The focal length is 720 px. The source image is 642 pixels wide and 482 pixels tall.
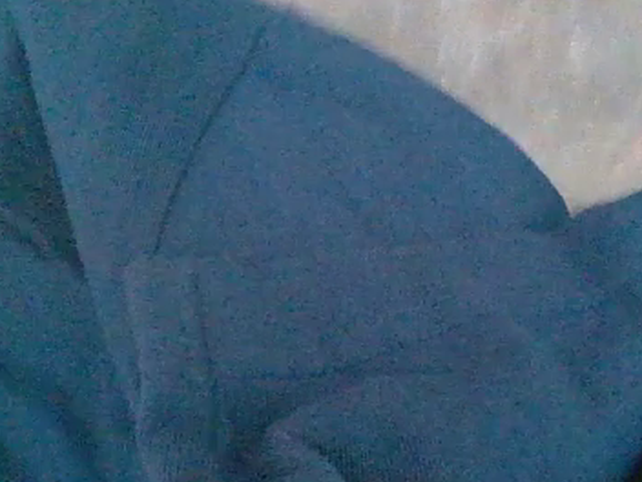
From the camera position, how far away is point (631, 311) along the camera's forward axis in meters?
0.21

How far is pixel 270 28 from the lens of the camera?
9.04 inches

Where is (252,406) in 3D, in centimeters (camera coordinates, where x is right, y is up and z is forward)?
(-1.9, -4.6, 20.0)

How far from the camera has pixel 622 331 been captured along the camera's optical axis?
0.701 ft

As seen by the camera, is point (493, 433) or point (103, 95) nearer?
point (493, 433)

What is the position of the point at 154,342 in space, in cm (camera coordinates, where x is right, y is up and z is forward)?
(-4.8, -2.9, 20.7)

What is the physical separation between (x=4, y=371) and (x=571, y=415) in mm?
175

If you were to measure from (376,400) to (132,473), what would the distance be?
0.08m

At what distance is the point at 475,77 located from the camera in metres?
0.23

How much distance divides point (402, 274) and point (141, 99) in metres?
0.10

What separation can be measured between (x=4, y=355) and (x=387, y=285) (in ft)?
0.40

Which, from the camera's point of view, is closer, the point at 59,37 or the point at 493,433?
the point at 493,433

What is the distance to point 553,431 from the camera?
7.92 inches

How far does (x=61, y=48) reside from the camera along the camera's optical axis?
222 millimetres

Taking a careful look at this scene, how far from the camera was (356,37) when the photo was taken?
0.23m

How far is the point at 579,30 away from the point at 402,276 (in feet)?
0.32

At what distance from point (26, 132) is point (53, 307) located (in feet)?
0.18

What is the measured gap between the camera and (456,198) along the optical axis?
0.740 ft

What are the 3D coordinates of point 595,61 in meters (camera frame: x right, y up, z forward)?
(0.088, 0.058, 0.229)

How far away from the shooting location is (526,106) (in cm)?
22.9

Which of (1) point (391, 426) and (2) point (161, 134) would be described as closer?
(1) point (391, 426)
